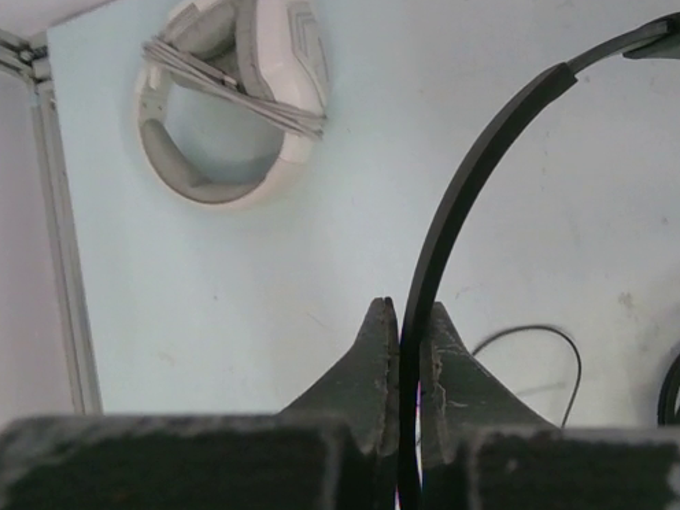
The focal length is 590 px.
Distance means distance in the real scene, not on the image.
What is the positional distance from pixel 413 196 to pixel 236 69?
0.601 ft

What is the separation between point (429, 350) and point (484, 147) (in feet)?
0.131

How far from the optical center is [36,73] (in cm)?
71.4

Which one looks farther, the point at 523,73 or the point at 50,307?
the point at 50,307

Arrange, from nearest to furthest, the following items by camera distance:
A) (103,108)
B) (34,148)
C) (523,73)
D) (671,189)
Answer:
(671,189)
(523,73)
(103,108)
(34,148)

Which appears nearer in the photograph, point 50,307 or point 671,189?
point 671,189

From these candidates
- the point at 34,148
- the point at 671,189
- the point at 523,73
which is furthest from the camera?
the point at 34,148

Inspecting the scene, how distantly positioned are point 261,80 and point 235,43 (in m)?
0.051

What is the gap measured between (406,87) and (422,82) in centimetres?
1.6

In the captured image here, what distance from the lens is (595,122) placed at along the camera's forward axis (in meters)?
0.465

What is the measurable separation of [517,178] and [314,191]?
0.185 m

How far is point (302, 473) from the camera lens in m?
0.033

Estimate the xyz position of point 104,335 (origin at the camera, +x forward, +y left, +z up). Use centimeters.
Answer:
(62.0, 22.8, -7.9)

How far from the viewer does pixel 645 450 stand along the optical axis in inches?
1.24

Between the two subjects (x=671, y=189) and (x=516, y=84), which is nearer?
(x=671, y=189)

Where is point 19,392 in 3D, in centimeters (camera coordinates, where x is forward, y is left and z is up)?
(62.6, 30.9, -13.4)

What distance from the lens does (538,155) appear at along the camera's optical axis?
48.1cm

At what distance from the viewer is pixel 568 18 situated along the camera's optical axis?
0.481 metres

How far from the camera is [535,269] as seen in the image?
474mm

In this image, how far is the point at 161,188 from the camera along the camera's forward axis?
2.010 feet

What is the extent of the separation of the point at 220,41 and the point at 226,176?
130mm

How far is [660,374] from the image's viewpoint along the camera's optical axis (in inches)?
16.99

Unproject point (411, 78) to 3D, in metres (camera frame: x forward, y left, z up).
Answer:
(0.527, -0.066, 0.160)
